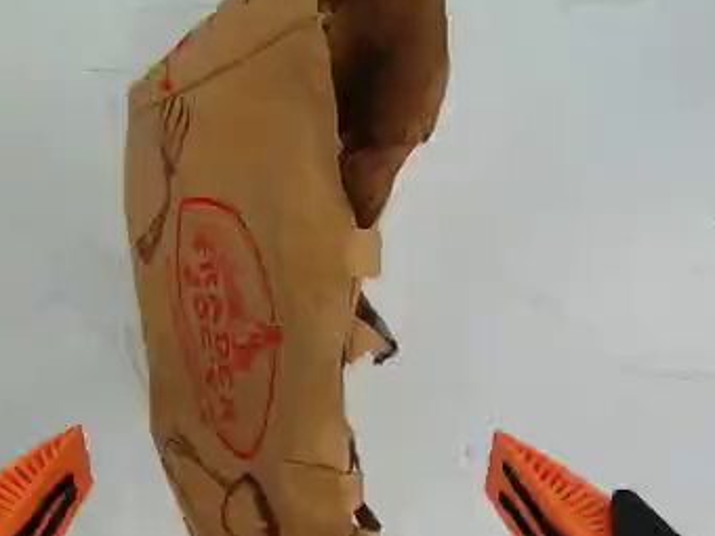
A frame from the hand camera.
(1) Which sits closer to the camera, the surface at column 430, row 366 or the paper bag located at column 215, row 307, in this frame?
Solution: The paper bag located at column 215, row 307.
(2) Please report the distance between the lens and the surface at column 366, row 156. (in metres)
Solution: About 0.212 m.
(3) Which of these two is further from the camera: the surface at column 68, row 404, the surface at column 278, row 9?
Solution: The surface at column 68, row 404.
